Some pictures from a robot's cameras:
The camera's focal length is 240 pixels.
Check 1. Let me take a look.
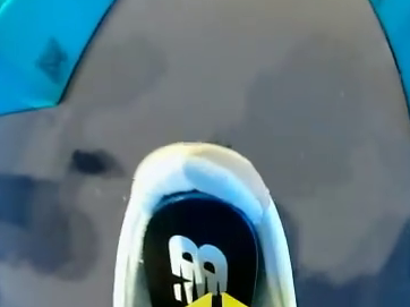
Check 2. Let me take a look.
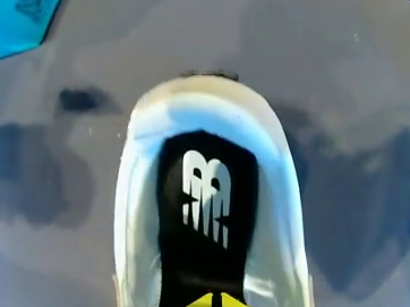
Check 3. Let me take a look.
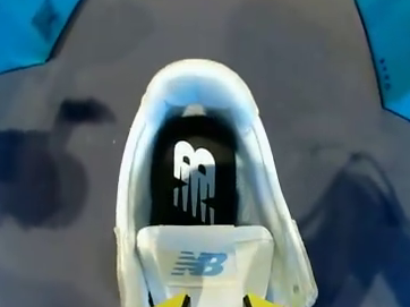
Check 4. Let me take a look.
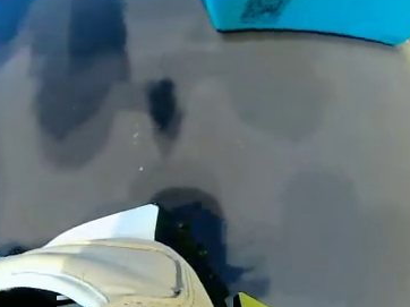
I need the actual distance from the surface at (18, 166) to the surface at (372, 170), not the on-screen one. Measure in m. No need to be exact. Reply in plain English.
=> Approximately 0.35 m.
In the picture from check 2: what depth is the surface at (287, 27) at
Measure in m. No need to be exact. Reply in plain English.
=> It's 0.18 m away.
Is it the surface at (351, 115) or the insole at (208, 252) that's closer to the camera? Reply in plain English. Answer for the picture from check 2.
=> the insole at (208, 252)
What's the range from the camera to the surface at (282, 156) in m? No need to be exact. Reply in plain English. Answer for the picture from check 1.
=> Depth: 0.20 m.
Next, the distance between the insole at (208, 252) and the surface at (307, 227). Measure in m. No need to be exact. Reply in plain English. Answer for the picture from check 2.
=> That's roughly 0.09 m.
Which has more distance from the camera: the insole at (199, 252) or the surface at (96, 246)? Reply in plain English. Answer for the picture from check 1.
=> The more distant is the surface at (96, 246).
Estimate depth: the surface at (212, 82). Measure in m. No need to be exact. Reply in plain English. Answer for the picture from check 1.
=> 0.23 m from the camera.
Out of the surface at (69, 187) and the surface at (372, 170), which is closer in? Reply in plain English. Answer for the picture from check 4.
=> The surface at (69, 187) is closer to the camera.
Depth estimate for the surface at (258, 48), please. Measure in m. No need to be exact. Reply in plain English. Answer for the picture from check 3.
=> Maybe 0.24 m.
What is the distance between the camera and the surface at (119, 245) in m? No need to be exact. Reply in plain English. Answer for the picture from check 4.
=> The camera is 0.09 m from the surface at (119, 245).
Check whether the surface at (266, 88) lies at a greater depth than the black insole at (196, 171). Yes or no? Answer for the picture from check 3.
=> yes
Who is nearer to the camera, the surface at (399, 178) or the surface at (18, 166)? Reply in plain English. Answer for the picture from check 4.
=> The surface at (18, 166) is the nearer one.
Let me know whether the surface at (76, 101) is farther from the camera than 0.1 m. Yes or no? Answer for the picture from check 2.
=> yes
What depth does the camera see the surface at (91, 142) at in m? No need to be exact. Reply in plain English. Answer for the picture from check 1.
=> Estimated at 0.22 m.
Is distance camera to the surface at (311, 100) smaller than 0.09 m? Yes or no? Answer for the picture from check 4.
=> no
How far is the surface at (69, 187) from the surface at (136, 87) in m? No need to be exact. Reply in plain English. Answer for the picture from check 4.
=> approx 0.10 m
